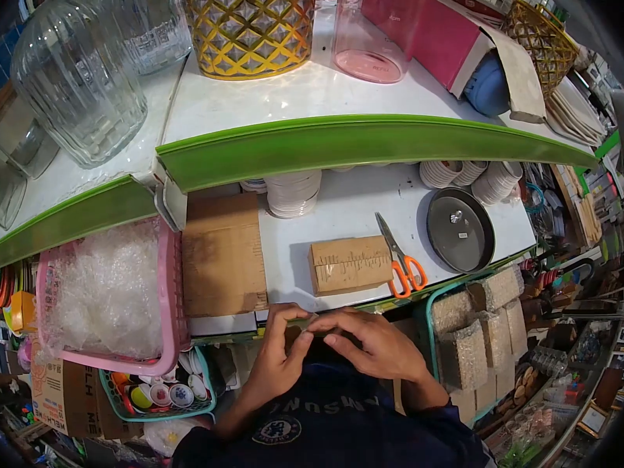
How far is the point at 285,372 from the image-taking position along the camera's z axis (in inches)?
9.94

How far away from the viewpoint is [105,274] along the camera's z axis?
1.151 ft

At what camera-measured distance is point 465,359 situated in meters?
0.393

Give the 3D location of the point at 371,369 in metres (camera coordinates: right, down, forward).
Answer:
(0.069, 0.152, 0.232)

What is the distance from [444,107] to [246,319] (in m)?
0.443

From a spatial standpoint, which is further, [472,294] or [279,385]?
[472,294]

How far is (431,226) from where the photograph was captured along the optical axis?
51.6 cm

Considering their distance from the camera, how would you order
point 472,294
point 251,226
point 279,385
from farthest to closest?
point 472,294 → point 251,226 → point 279,385

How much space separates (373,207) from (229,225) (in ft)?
1.008

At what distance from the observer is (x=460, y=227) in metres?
0.516

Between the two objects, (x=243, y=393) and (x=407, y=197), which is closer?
(x=243, y=393)

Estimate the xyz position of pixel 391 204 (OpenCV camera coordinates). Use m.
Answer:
(0.183, -0.067, 0.524)

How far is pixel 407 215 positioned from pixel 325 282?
0.276m

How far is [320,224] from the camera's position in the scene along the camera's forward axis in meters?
0.500

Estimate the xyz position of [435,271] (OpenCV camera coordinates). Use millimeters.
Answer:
(274, 82, 476)

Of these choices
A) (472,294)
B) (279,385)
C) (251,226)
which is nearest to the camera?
(279,385)

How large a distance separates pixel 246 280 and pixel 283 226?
0.137 metres

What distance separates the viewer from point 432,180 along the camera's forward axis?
527mm

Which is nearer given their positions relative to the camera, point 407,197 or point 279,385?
point 279,385

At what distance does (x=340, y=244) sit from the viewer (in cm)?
39.0

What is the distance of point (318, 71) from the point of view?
15.2 cm

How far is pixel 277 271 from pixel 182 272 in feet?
0.619

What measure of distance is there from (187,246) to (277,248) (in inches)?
7.19
